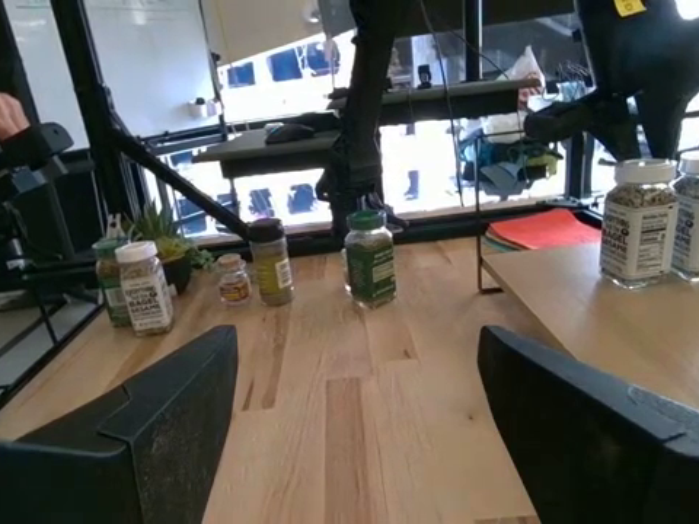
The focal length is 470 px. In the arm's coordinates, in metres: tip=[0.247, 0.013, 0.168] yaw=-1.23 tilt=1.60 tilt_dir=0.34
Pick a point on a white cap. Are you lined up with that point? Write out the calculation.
White cap: at (635, 172)
Going straight down, the gripper lands: below the picture
Offset right in the picture ≈ 0.253 m
Offset up in the picture ≈ 0.297 m
Picture right, in the arm's axes = (cos(yaw), sin(yaw)) = (cos(-1.23), sin(-1.23)) = (0.334, -0.942)
Picture up, in the arm's axes = (-sin(yaw), cos(yaw)) = (0.942, 0.334)
Move = offset right * picture right + offset up * picture up = 0.253 * (0.334, -0.942) + 0.297 * (0.942, 0.334) = (0.364, -0.139) m
Goal = tip + move = (0.247, 0.013) + (0.364, -0.139) = (0.611, -0.126) m
Length of the move = sqrt(0.364^2 + (-0.139)^2) = 0.390 m
Lined up (within 0.02 m)? 0.390 >= 0.02, so no
